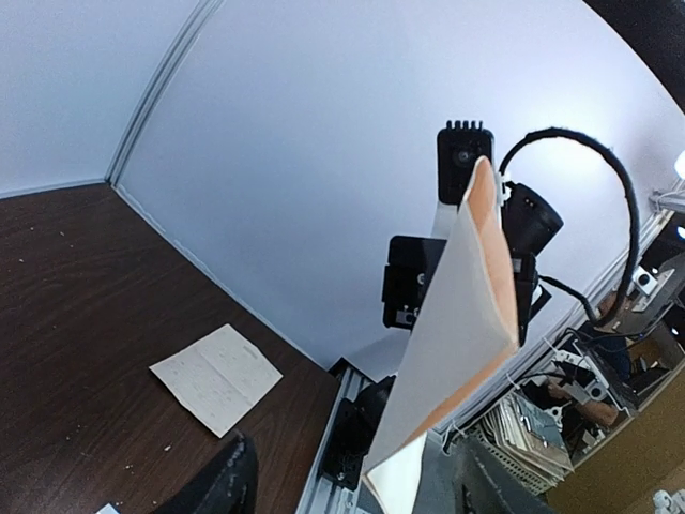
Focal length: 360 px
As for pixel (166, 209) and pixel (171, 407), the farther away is pixel (166, 209).
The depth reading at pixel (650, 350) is 256.7 centimetres.
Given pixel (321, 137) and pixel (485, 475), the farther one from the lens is pixel (321, 137).
